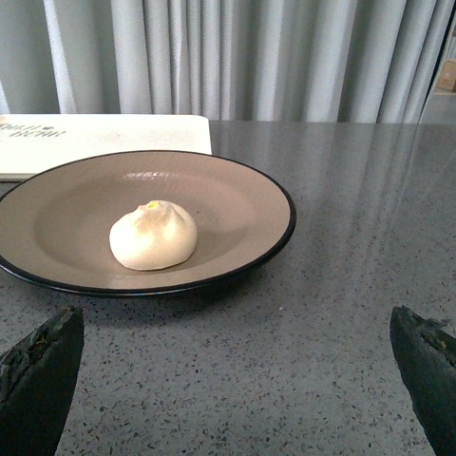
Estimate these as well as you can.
In the photo, the cream-white bun is found to the left of the gripper.
The plate at (47,228) lies to the gripper's left.
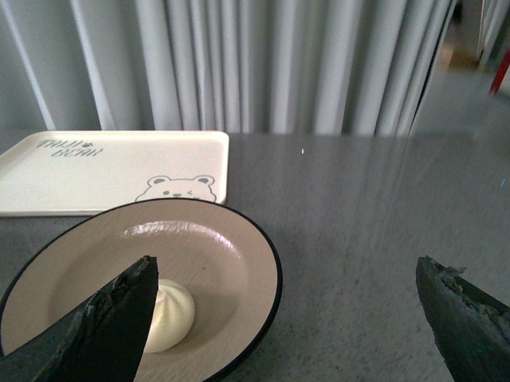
In the photo, the plate at (209,248) is found to the left of the gripper.
